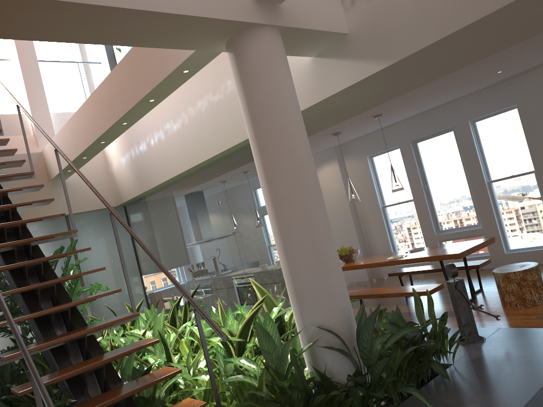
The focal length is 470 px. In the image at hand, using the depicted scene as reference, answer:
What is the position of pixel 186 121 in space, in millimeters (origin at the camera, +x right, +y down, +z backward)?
(-838, -812, -4628)

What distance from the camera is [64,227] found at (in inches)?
232

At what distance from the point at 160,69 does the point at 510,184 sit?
5.81m

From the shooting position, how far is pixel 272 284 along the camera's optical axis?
4.25 meters

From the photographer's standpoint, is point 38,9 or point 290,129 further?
point 290,129

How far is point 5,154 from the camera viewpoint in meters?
4.59

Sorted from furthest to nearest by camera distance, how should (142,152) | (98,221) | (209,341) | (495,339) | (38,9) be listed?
(98,221) → (142,152) → (209,341) → (495,339) → (38,9)

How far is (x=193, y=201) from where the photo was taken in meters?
5.06

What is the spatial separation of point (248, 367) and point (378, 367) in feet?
2.38

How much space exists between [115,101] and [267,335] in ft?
8.23

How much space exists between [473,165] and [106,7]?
665cm

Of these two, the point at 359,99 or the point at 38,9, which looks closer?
the point at 38,9

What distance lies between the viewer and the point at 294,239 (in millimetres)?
2515

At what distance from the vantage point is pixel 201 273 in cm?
518

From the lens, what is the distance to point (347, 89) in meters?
3.16

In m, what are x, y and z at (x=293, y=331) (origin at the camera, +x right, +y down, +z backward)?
(0.15, 0.90, -3.31)

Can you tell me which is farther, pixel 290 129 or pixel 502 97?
pixel 502 97

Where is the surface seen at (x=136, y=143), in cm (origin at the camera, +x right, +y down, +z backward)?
(-158, -71, -552)

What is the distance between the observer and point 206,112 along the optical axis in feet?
14.3

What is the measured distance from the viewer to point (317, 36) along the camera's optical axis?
291 centimetres

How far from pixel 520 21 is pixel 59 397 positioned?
3.64 metres

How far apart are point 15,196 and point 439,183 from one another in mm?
6343

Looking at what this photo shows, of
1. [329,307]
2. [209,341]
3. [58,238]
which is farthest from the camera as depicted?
[209,341]
